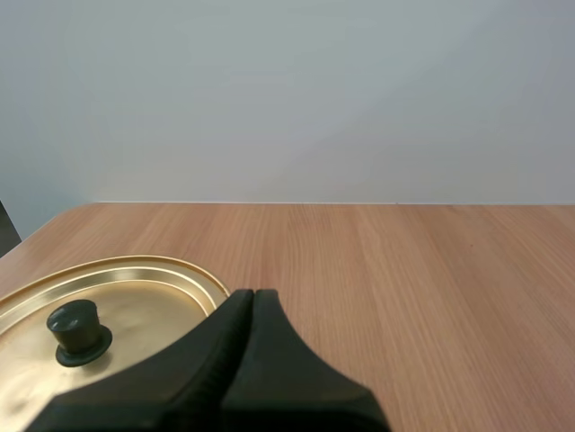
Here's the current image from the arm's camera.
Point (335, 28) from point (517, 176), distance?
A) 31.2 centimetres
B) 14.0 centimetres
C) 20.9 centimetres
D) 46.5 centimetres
A)
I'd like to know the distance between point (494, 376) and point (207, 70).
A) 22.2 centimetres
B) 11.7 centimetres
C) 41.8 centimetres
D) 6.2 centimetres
C)
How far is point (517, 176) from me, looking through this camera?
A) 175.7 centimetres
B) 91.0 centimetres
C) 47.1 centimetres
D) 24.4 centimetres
C)
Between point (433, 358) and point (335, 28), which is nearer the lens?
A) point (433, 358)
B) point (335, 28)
A)
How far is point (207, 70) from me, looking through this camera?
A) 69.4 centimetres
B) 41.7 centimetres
B)
